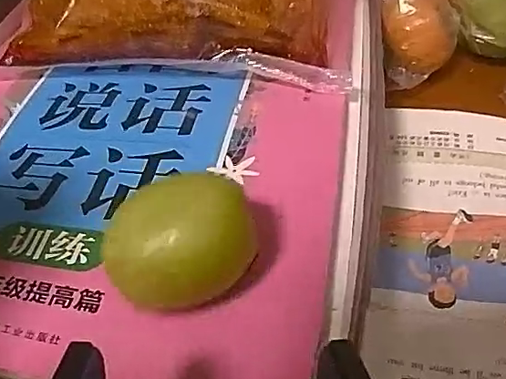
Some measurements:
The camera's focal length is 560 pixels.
Q: Width across the paler green fruit at pixel <183, 236>, please. Use inches. Answer in JSON.
A: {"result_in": 1.9}
Q: Range to the paler green fruit at pixel <183, 236>? Use inches. Answer in JSON.
A: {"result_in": 6.3}
